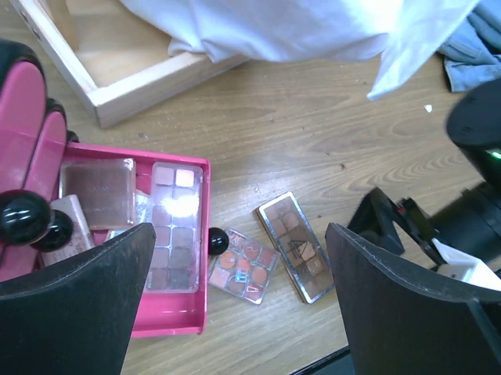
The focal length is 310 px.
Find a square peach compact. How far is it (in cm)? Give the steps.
Position in the image: (243, 271)
Edges: (231, 294), (254, 240)
Span in pixels = √((254 − 231)² + (294 − 240)²) = 59 px
Physical span ≈ 6.5 cm
Depth = focal length × physical span / span in pixels = 310 × 6.5 / 59 = 34.2 cm
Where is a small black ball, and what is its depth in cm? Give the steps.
Position in the image: (218, 237)
Edges: (218, 228), (218, 255)
Span in pixels = 255 − 228 = 27 px
Physical span ≈ 2.7 cm
Depth = focal length × physical span / span in pixels = 310 × 2.7 / 27 = 31.0 cm
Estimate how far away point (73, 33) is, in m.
0.321
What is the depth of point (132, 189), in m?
0.300
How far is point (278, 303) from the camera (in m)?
0.355
